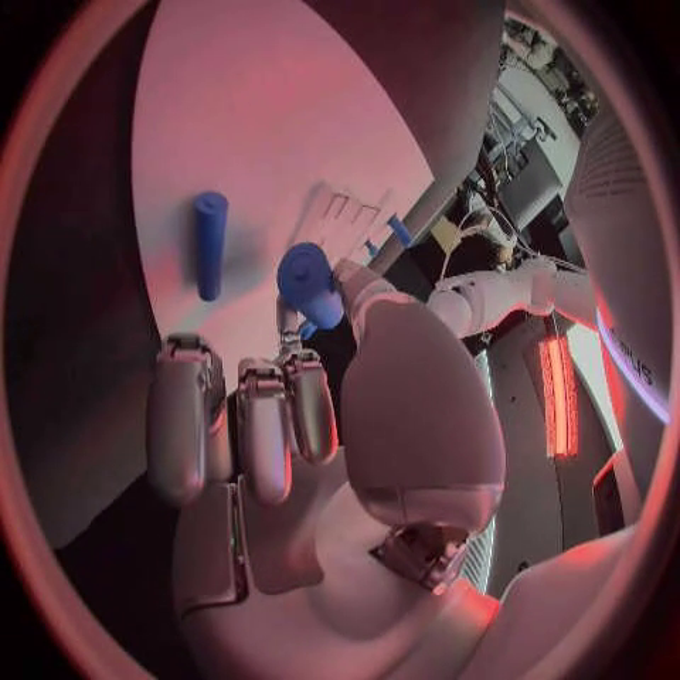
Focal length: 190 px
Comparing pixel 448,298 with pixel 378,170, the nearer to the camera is pixel 378,170.
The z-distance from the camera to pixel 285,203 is 4 in.
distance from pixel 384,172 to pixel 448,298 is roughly 10 in
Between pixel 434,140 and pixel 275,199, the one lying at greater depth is pixel 434,140.
